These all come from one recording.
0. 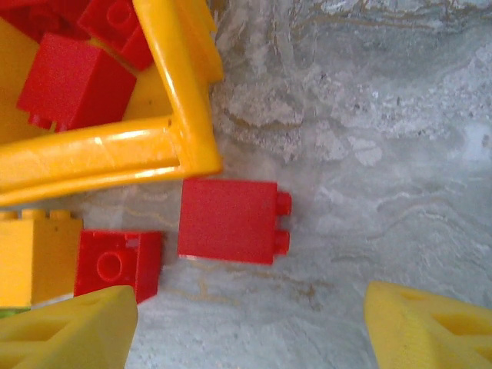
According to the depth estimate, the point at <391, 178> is 0.136 meters from the camera.
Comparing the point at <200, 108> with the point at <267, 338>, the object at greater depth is the point at <267, 338>.
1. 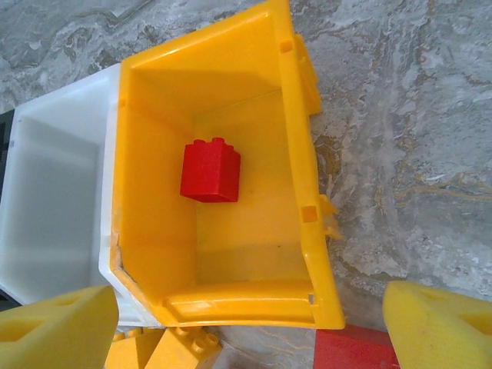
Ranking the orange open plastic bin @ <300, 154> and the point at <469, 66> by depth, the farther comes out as the point at <469, 66>.
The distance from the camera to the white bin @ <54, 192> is 0.262 meters.
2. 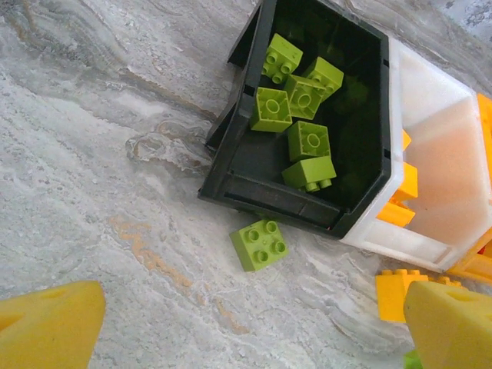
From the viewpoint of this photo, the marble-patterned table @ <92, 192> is 0.201 meters away.
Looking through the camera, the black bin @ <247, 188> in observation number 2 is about 0.206 meters away.
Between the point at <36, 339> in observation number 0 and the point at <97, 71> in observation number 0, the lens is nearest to the point at <36, 339> in observation number 0.
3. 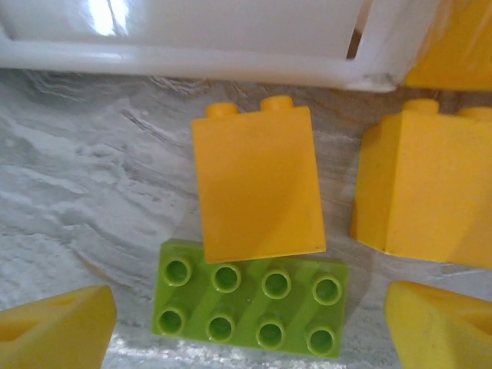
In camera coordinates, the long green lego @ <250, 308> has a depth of 0.097 meters.
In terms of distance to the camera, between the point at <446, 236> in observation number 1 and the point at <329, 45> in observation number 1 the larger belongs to the point at <329, 45> in observation number 1.
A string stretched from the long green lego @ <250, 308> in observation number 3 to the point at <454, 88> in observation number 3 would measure 0.089 meters.
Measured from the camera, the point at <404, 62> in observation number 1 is 0.205 meters away.
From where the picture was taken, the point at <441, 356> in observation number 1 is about 0.068 meters away.
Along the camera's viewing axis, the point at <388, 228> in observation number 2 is 0.245 meters out.
